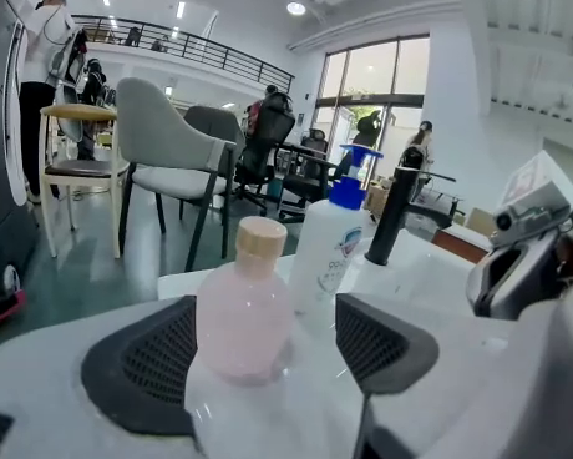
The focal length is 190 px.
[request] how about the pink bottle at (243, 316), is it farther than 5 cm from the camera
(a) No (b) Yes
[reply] (b) Yes
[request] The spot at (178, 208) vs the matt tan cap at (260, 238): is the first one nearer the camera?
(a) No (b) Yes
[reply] (a) No
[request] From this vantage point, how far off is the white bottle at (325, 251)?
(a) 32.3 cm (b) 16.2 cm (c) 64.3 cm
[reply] (b) 16.2 cm
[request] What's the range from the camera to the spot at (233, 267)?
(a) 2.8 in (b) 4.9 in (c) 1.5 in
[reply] (b) 4.9 in
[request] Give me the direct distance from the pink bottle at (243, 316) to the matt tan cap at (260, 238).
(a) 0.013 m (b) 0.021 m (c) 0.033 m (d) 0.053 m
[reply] (d) 0.053 m
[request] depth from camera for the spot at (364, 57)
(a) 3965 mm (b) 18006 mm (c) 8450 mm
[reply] (a) 3965 mm
